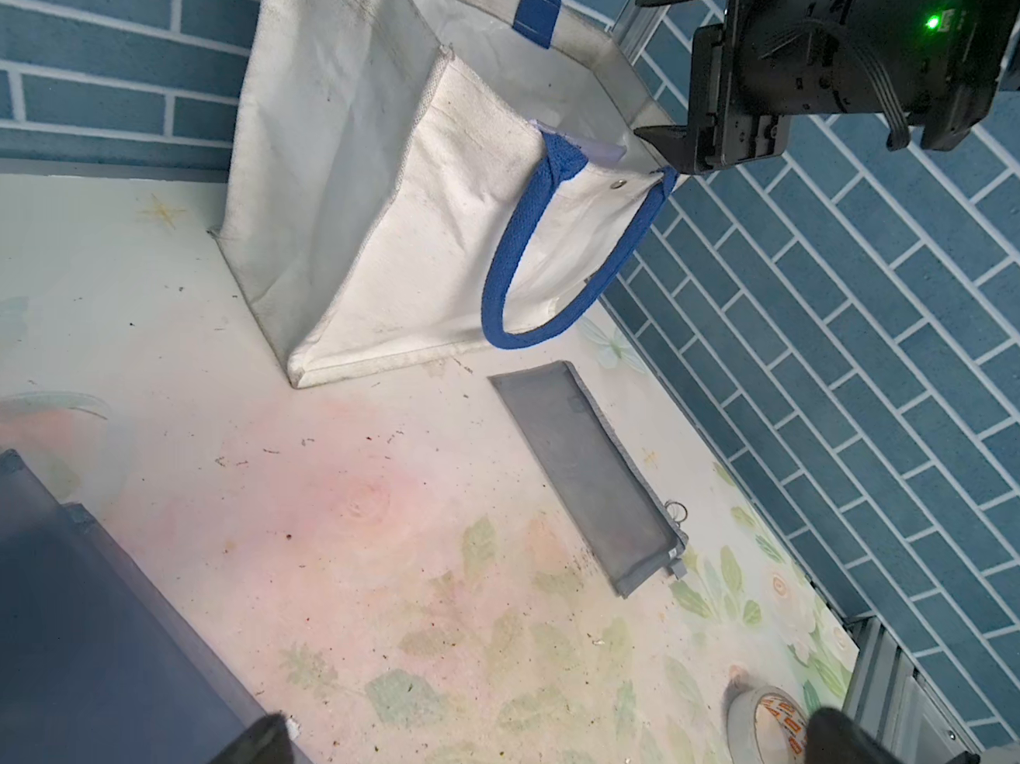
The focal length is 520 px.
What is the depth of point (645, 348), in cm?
78.1
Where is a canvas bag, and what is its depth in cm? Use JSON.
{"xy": [412, 205], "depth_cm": 31.5}
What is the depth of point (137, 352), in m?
0.337
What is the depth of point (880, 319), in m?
0.591
